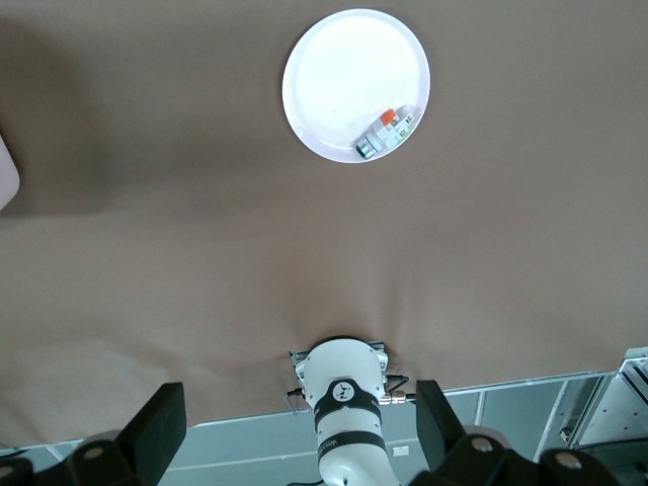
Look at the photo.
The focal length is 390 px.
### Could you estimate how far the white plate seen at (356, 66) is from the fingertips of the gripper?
about 0.428 meters

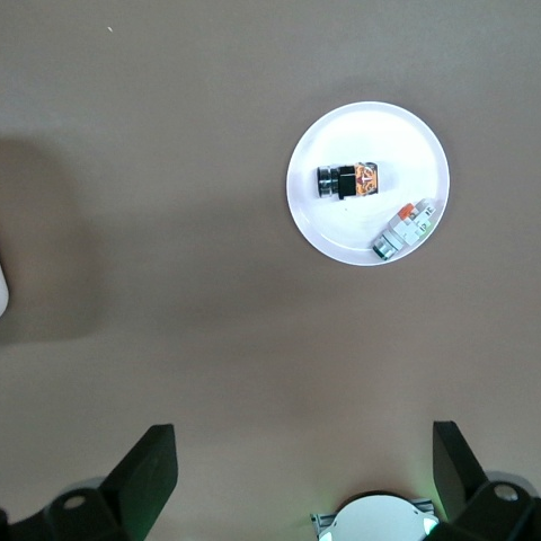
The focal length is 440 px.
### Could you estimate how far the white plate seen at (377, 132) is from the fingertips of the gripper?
about 0.396 meters

